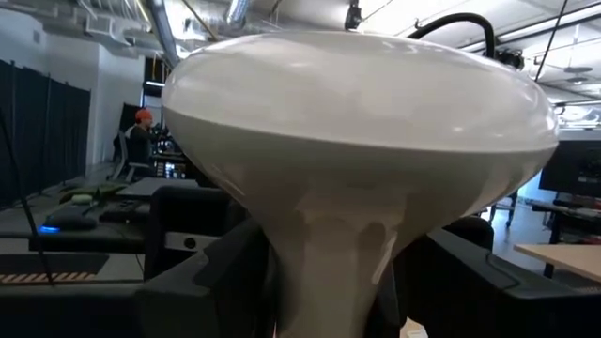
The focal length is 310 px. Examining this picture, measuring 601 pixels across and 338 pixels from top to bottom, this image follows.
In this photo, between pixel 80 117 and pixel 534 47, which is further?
pixel 80 117

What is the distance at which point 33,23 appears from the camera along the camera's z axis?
4.038m

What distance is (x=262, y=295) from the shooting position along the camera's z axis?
0.088 meters

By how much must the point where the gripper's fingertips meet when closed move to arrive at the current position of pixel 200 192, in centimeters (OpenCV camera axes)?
(-7.0, -0.5, 6.7)

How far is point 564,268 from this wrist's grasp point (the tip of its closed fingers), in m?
1.644

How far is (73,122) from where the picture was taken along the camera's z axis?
4.537m

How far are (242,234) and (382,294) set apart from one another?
43 millimetres

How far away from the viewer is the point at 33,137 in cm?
374.3

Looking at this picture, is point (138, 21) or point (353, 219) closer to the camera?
point (353, 219)

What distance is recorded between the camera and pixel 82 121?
4757 millimetres

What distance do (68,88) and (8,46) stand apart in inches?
31.91

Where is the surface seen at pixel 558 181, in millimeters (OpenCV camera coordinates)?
(1996, 90, 2368)

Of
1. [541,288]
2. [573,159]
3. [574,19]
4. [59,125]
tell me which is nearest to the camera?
[541,288]

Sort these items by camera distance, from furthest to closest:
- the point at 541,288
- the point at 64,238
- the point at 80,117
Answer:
the point at 80,117, the point at 64,238, the point at 541,288

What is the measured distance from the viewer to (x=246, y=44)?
0.207 feet

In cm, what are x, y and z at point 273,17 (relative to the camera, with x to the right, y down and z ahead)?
(-37.6, -190.9, 379.5)

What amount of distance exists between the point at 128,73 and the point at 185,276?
20.065ft

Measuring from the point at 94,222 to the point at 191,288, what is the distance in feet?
3.450

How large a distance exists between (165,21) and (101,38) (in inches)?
87.60

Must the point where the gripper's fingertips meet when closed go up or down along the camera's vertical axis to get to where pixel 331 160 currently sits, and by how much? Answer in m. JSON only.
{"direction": "up", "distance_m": 0.020}

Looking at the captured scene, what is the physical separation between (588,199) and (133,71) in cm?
608.7

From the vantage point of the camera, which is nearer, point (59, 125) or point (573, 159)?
point (573, 159)

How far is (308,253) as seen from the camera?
67 mm

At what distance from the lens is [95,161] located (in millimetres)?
4997

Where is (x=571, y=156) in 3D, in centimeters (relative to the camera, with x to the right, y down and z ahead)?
(198.6, -10.3, 224.1)

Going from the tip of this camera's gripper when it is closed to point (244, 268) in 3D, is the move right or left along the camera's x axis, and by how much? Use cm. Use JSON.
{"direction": "left", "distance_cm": 2.5}

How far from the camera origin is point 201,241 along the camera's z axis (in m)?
0.174
